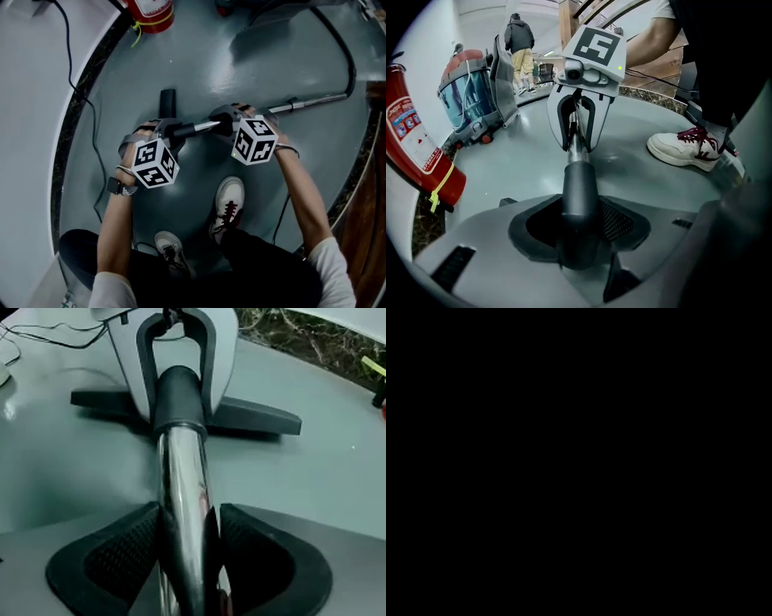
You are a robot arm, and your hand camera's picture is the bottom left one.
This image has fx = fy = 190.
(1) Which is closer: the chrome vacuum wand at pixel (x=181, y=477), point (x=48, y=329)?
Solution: the chrome vacuum wand at pixel (x=181, y=477)
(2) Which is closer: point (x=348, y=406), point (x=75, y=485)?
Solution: point (x=75, y=485)
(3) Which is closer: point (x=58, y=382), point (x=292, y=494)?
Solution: point (x=292, y=494)
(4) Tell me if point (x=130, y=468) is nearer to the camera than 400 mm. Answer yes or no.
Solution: yes
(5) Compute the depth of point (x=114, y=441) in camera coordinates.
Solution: 219 mm
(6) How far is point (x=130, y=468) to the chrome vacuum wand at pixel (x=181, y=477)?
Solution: 107 mm
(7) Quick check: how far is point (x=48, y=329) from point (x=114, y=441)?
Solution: 648 mm
